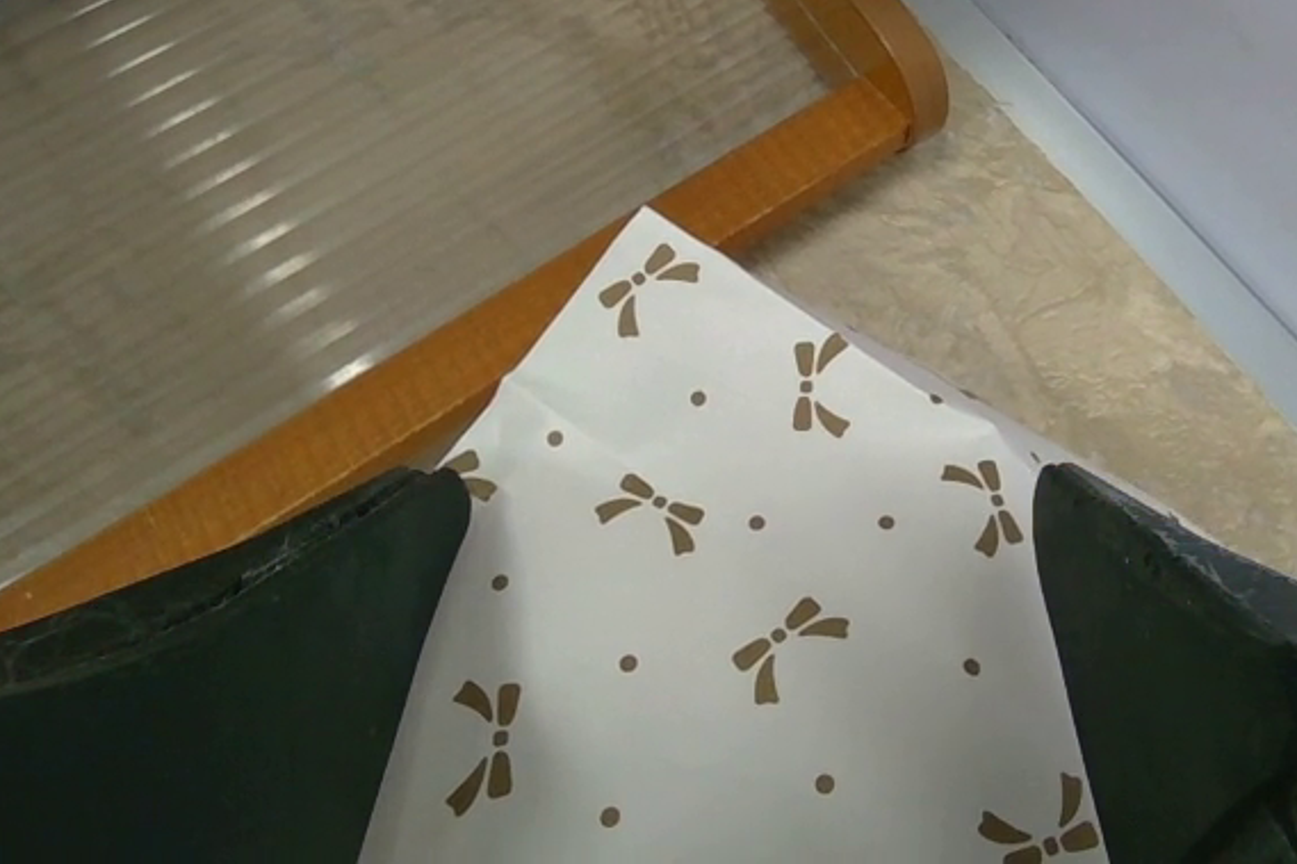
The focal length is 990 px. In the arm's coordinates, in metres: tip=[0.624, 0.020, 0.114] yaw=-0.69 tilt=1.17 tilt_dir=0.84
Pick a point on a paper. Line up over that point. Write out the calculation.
Paper: at (741, 675)
Spot straight below the gripper: (736, 489)
Gap right in the image ~ 0.000 m
Gap up in the image ~ -0.027 m
Image right, in the arm's axes = (cos(yaw), sin(yaw)) = (cos(-0.69), sin(-0.69)) = (0.771, -0.637)
Image up, in the arm's axes = (-sin(yaw), cos(yaw)) = (0.637, 0.771)
Move = gap right * image right + gap up * image up = 0.000 * (0.771, -0.637) + (-0.027) * (0.637, 0.771) = (-0.017, -0.021) m
Goal = tip + move = (0.624, 0.020) + (-0.017, -0.021) = (0.607, -0.001) m
Length of the move = sqrt((-0.017)**2 + (-0.021)**2) = 0.027 m
Lined up before moving (within 0.02 m)? 0.027 >= 0.02, so no
